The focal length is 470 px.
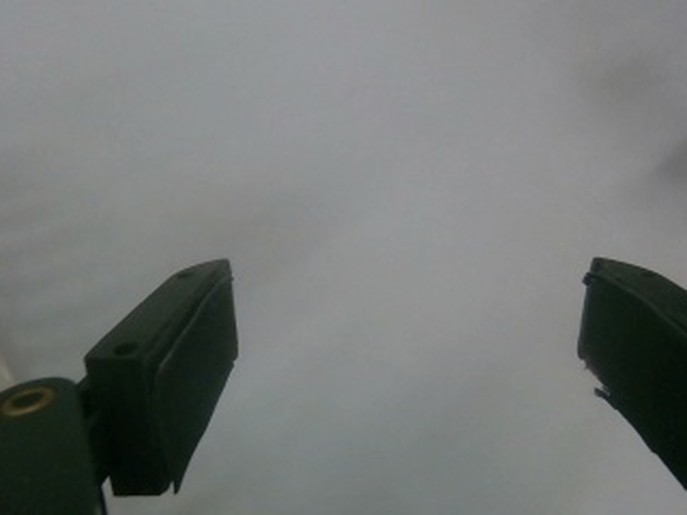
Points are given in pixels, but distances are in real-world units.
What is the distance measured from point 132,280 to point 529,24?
324 millimetres

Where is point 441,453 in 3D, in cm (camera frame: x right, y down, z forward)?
(4.2, 8.3, 19.6)

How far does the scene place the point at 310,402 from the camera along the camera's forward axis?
18.9 centimetres

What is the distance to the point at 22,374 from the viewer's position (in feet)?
0.54

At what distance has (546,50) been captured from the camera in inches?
13.10

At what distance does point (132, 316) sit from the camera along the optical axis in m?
0.08

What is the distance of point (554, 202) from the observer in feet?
0.91

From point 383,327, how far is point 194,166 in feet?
0.37

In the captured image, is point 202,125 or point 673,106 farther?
point 673,106

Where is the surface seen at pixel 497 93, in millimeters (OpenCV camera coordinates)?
(100, -107, 299)

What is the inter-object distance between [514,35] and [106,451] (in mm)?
358

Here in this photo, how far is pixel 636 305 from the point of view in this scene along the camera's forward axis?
78 millimetres

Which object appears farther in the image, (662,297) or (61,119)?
(61,119)

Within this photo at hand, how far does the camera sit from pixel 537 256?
0.26 m

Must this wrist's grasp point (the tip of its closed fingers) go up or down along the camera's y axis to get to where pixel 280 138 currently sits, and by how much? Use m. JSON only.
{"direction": "up", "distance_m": 0.067}

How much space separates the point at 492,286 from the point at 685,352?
0.565 ft

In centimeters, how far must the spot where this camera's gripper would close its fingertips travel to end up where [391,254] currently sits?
11.6

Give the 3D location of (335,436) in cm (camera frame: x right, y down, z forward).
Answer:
(-0.3, 7.2, 18.6)

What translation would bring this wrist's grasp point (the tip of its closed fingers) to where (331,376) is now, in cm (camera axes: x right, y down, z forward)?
(-1.9, 4.2, 8.2)

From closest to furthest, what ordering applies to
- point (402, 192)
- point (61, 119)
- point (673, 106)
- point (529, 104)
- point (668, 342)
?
point (668, 342) → point (61, 119) → point (402, 192) → point (529, 104) → point (673, 106)

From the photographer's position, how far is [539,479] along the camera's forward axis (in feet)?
0.67

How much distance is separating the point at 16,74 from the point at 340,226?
0.16 metres

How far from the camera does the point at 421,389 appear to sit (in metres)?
0.20

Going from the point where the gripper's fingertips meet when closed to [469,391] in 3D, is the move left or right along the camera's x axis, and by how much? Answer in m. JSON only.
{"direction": "right", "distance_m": 0.044}

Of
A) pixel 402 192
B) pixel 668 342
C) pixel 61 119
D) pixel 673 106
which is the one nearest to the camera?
pixel 668 342

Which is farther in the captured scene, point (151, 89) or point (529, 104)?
point (529, 104)
